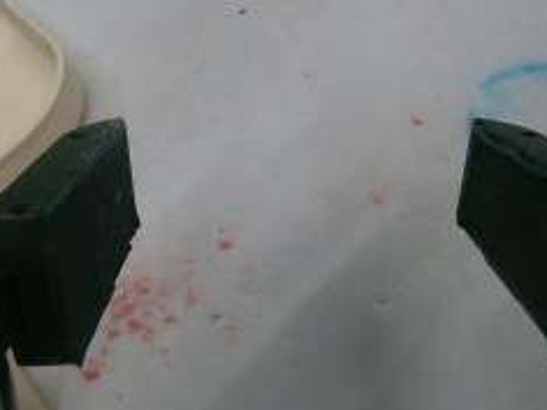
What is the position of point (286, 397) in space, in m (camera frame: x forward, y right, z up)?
(0.126, 0.003, -0.047)

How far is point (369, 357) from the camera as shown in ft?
0.413

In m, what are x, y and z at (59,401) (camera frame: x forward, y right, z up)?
(0.138, -0.058, -0.053)

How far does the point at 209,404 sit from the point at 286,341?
0.081 ft

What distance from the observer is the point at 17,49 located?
0.683ft

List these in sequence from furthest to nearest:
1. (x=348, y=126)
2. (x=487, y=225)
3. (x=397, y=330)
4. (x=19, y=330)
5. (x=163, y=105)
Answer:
1. (x=163, y=105)
2. (x=348, y=126)
3. (x=397, y=330)
4. (x=487, y=225)
5. (x=19, y=330)

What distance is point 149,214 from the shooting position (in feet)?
0.522

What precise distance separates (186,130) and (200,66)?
0.096ft

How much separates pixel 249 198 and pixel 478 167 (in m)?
0.072

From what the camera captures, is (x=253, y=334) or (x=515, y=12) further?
(x=515, y=12)

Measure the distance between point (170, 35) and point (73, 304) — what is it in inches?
5.63

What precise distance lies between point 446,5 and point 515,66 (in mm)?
35

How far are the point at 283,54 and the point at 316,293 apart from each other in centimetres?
8.8

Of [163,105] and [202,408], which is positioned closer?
[202,408]

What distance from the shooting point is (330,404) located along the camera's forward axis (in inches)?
4.84

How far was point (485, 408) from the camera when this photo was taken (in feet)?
0.378

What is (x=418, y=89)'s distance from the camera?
0.158m

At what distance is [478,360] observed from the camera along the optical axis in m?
0.120

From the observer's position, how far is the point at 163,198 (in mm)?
161

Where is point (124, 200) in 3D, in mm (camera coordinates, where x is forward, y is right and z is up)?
(103, -31, 1)

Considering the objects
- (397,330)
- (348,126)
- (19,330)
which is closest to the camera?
(19,330)

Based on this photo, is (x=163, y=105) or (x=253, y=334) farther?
(x=163, y=105)

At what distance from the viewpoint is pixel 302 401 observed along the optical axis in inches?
4.91
